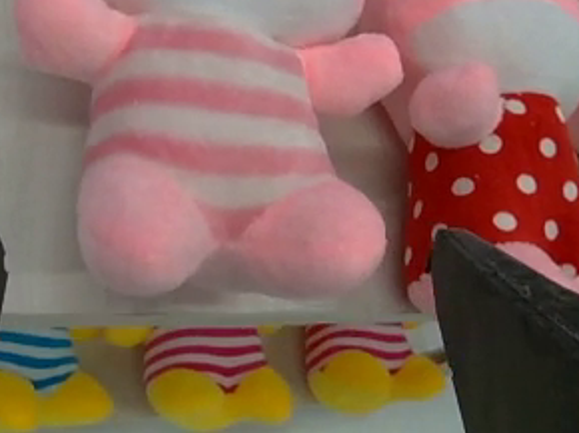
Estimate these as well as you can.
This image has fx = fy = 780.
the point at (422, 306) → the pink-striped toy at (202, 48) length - 14 centimeters
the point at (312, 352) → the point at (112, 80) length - 39 centimeters
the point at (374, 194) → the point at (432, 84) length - 7 centimeters
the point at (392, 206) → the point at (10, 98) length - 17 centimeters
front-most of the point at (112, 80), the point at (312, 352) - the point at (112, 80)
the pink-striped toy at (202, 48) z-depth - 24 centimeters
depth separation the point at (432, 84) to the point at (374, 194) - 6 centimeters
